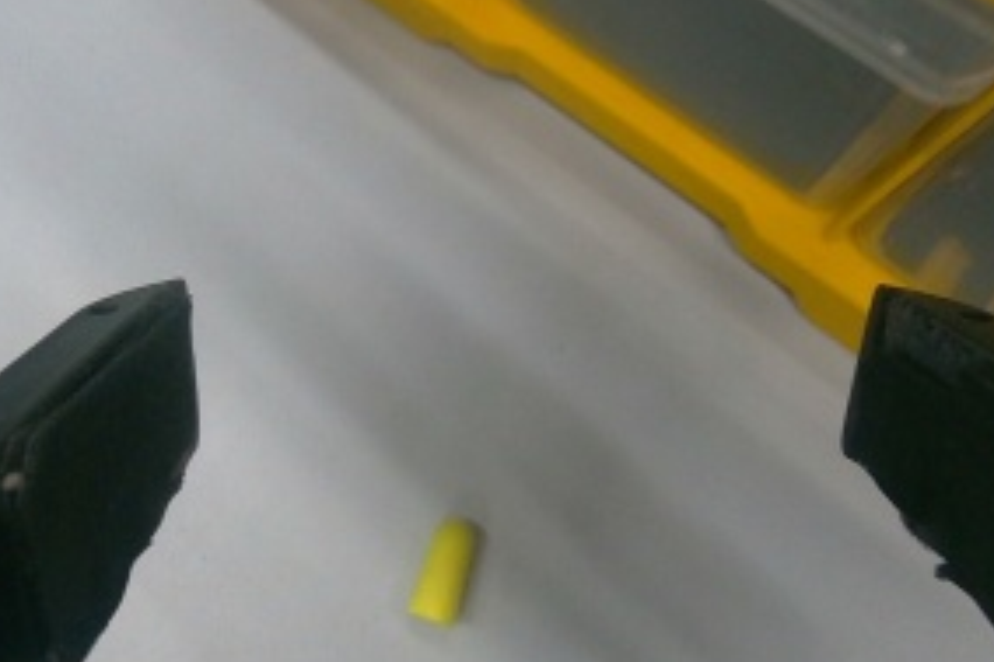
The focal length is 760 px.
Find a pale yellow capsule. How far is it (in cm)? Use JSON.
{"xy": [442, 586], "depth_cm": 18.5}
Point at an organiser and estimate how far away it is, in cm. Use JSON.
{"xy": [796, 47], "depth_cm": 15.9}
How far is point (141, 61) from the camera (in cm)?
24.9
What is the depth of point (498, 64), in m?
0.230
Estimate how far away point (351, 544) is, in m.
0.198
